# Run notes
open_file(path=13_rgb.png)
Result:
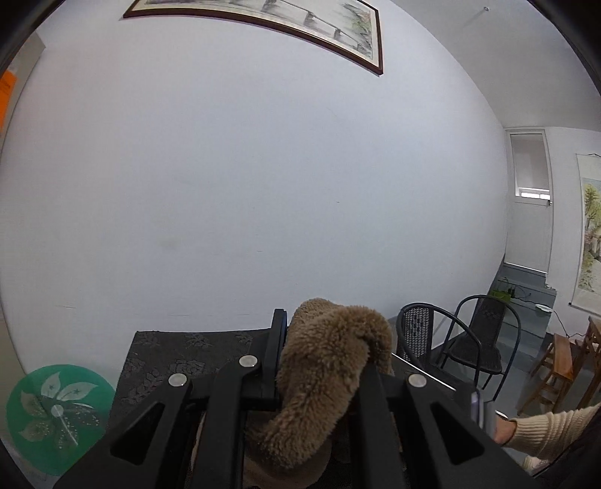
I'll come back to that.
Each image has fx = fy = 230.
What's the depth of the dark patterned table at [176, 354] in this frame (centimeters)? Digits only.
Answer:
51.0
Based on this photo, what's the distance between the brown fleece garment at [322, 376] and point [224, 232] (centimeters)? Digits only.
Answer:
68.7
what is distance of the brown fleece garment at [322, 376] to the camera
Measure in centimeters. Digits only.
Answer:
6.6
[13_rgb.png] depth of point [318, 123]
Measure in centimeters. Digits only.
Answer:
74.8
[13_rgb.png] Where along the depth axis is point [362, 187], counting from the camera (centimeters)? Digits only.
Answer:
88.5
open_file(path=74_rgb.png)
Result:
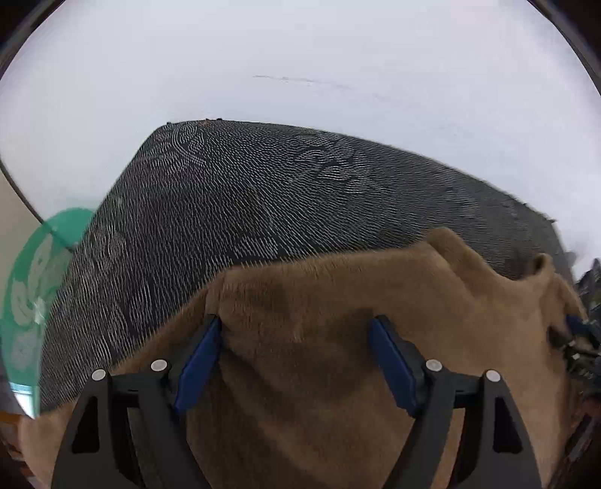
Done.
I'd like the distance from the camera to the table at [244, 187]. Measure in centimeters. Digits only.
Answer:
17.1
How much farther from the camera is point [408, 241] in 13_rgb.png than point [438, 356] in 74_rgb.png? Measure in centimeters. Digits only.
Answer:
97.3
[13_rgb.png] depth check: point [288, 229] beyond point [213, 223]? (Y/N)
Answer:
Y
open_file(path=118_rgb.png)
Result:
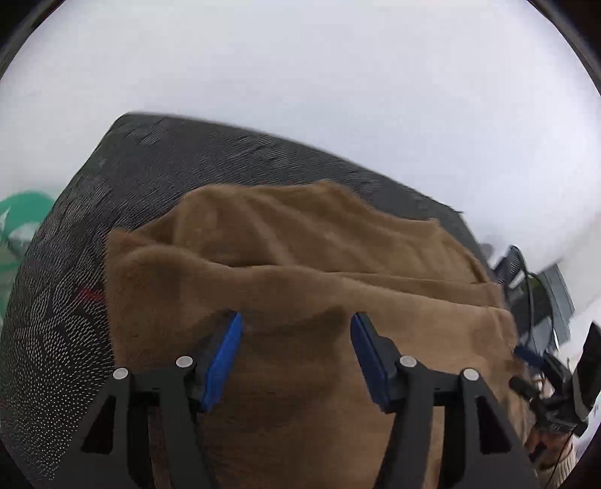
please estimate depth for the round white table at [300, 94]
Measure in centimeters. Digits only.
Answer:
27.3
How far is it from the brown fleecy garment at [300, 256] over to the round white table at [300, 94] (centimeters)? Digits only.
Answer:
24.9
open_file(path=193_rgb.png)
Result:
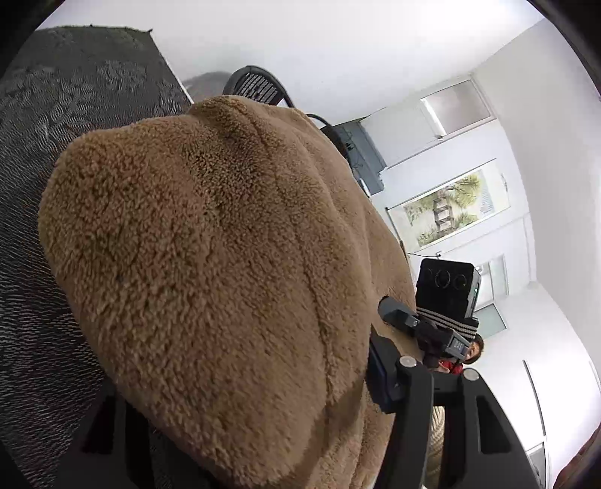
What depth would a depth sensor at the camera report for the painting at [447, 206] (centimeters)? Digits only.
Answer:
274.5
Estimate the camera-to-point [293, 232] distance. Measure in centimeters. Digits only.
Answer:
7.2
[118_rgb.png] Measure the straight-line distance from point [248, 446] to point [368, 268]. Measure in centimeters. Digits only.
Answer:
17.1
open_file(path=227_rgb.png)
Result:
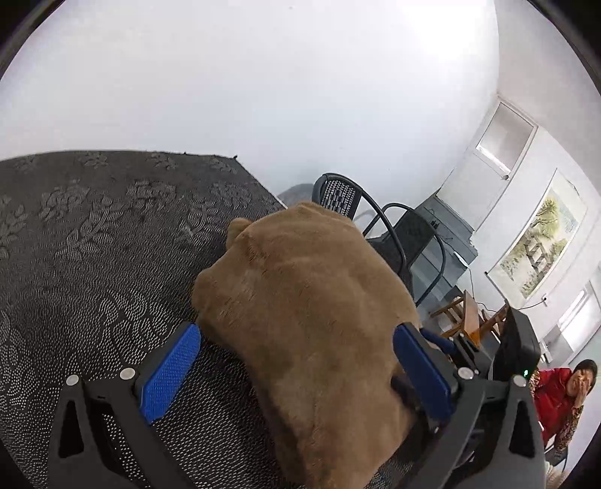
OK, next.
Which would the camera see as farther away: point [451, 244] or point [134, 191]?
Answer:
point [451, 244]
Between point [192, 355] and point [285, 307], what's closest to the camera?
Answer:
point [192, 355]
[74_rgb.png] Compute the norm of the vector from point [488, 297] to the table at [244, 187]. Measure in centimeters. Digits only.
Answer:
19.6
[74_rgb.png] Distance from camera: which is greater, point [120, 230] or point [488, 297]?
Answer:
point [120, 230]
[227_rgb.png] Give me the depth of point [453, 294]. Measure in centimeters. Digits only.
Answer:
232.9
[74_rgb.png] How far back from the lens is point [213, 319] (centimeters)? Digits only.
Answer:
9.8
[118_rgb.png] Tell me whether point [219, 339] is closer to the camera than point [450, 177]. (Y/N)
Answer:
Y
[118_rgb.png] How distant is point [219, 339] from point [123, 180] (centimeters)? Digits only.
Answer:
18.3
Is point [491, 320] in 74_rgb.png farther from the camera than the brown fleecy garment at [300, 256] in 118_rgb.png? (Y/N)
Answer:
N
